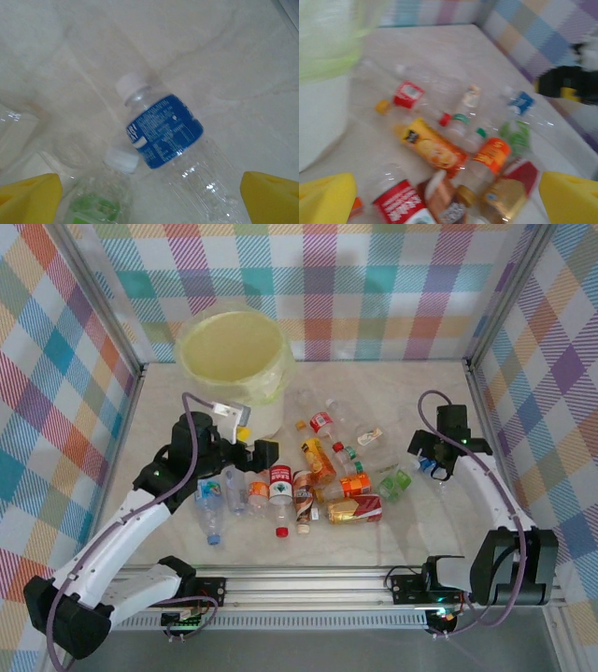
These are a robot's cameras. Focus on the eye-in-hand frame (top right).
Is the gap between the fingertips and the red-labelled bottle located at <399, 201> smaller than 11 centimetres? no
